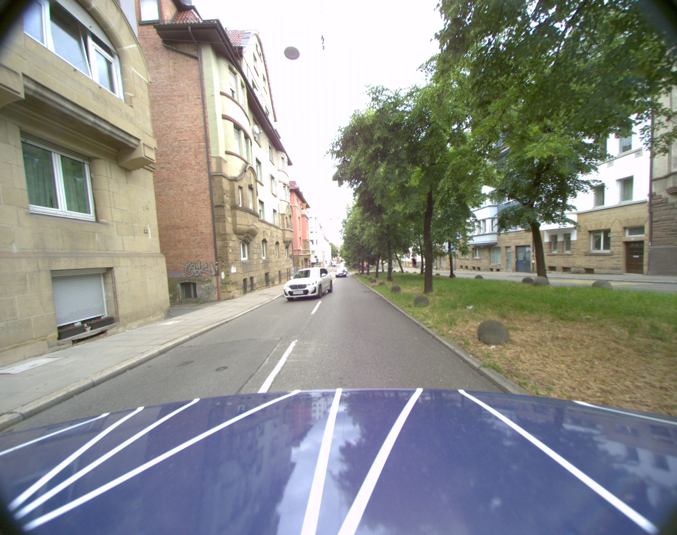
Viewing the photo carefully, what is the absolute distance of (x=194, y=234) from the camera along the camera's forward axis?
13.5m

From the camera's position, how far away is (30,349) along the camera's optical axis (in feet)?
16.0

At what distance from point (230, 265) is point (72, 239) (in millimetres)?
7755

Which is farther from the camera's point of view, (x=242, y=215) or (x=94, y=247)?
(x=242, y=215)

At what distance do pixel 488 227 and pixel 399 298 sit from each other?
24200 mm

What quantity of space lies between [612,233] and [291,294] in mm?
21727

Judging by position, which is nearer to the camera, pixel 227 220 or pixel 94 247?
pixel 94 247

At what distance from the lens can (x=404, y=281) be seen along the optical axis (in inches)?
710

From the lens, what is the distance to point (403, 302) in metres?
9.64

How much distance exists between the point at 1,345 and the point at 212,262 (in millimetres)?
9218

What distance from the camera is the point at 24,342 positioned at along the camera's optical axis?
476 cm

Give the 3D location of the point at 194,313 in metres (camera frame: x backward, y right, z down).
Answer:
(-10.29, -6.27, 1.89)

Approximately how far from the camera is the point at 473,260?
3363cm

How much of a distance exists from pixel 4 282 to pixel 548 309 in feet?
38.6

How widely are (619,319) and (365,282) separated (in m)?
18.2

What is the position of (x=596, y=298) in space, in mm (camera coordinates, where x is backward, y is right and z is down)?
(-6596, 7137, 789)

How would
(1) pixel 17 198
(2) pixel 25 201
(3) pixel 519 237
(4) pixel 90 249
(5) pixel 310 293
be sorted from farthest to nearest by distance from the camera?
(3) pixel 519 237, (5) pixel 310 293, (4) pixel 90 249, (2) pixel 25 201, (1) pixel 17 198

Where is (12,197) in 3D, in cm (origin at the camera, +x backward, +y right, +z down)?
(-477, -657, -145)

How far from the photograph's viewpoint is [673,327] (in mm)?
4053

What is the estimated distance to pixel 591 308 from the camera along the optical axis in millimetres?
5571

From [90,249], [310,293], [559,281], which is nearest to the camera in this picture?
[90,249]

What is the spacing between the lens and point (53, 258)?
5387mm

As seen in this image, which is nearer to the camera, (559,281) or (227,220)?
(227,220)
